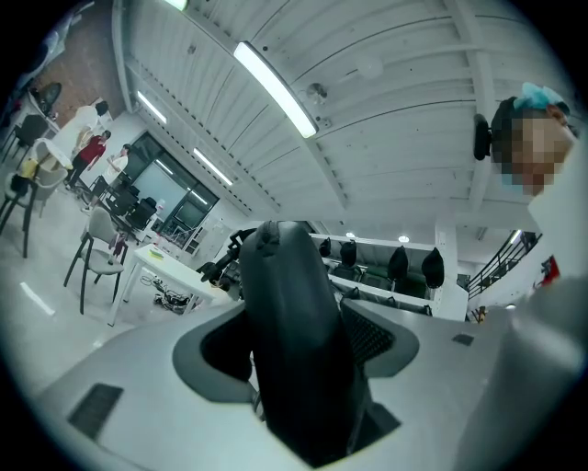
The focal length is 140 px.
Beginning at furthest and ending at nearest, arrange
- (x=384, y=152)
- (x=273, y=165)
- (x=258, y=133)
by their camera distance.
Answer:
(x=273, y=165)
(x=258, y=133)
(x=384, y=152)

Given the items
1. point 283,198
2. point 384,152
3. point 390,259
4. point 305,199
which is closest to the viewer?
point 390,259

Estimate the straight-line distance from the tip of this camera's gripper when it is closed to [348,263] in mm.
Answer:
1178

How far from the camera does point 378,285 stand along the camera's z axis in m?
1.08

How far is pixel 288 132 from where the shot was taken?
1.70 m

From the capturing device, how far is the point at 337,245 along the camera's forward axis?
150.6cm

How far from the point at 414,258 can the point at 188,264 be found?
4805mm

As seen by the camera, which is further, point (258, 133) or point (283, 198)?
point (283, 198)

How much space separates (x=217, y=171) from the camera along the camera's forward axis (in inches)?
109.02

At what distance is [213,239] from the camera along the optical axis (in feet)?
12.73

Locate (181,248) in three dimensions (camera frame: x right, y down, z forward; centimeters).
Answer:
(-354.7, 47.0, 352.0)

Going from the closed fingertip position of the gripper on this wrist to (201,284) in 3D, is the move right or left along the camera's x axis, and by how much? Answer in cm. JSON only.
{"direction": "left", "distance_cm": 98.5}

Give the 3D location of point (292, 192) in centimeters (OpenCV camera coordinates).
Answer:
(-10.0, -88.4, 292.9)

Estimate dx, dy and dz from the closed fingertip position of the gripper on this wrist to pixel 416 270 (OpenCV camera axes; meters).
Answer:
(1.111, 0.298, 0.932)

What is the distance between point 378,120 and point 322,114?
25.09 inches

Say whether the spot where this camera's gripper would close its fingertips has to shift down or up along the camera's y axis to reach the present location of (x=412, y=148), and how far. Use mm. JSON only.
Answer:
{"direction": "up", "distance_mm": 987}

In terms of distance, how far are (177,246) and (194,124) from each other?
328.8 cm

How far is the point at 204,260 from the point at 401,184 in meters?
4.93

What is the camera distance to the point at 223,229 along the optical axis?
4094 millimetres

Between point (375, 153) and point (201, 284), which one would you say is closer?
point (201, 284)

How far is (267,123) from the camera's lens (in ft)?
5.53

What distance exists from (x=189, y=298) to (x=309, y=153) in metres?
2.87

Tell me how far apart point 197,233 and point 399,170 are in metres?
4.77

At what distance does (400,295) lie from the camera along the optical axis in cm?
79.2

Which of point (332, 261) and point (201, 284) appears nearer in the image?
point (201, 284)

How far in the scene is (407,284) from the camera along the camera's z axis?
91.6cm

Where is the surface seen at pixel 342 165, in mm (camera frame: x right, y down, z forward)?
(637, -971, 1801)
